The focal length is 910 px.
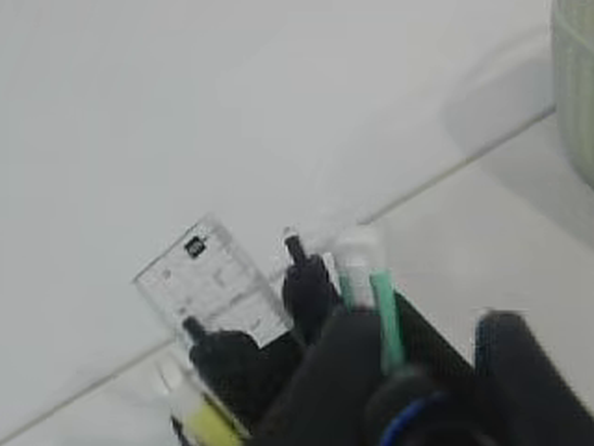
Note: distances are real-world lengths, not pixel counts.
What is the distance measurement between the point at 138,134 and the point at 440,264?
0.182m

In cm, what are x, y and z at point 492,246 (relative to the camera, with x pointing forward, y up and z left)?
(41.8, -1.1, -9.0)

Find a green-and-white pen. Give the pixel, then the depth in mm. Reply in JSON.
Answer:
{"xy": [370, 288], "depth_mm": 269}

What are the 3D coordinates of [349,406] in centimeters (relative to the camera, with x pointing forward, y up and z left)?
(9.5, -1.8, -0.5)

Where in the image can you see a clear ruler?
(206,281)

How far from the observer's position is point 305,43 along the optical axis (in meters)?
0.535

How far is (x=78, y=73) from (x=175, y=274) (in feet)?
1.025

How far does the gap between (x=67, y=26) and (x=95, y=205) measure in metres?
0.156

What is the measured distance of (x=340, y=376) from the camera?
0.331 feet

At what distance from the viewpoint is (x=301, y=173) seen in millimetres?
464

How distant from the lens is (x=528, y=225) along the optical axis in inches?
16.67

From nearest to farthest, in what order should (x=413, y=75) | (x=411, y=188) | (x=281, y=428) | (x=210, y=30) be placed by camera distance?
(x=281, y=428), (x=411, y=188), (x=413, y=75), (x=210, y=30)

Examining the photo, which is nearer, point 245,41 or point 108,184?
point 108,184

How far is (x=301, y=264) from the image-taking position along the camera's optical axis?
267 mm

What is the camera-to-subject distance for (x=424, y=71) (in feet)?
1.663

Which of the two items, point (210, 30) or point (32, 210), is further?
point (210, 30)

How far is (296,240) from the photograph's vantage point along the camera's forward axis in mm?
267

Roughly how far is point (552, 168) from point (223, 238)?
236mm

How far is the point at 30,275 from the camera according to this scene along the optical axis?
0.441 metres
